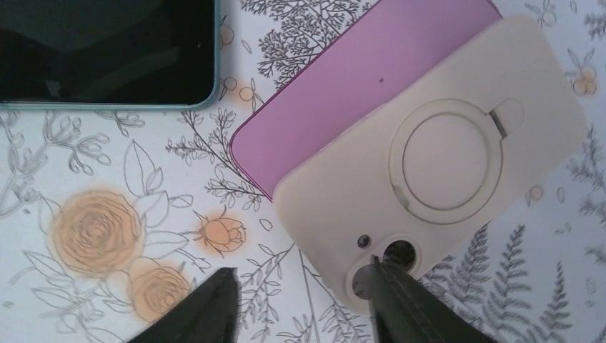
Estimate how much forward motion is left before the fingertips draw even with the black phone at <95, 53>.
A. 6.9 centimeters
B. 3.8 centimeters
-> A. 6.9 centimeters
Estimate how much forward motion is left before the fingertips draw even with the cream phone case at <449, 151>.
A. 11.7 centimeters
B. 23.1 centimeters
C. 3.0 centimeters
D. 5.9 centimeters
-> D. 5.9 centimeters
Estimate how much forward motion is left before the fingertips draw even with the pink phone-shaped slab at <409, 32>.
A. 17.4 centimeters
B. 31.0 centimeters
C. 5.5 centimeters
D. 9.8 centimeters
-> D. 9.8 centimeters
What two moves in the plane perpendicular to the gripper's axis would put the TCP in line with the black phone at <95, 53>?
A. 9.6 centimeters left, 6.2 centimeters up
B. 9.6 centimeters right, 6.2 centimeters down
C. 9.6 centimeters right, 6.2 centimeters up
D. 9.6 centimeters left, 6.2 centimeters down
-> A. 9.6 centimeters left, 6.2 centimeters up
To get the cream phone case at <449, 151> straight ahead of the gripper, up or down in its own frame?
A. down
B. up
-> B. up
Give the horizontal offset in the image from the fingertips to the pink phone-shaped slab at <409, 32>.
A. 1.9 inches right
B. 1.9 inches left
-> A. 1.9 inches right
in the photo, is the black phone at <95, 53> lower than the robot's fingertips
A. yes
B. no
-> B. no
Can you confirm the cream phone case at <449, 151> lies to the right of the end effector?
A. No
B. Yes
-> B. Yes
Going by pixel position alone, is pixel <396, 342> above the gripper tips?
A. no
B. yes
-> A. no
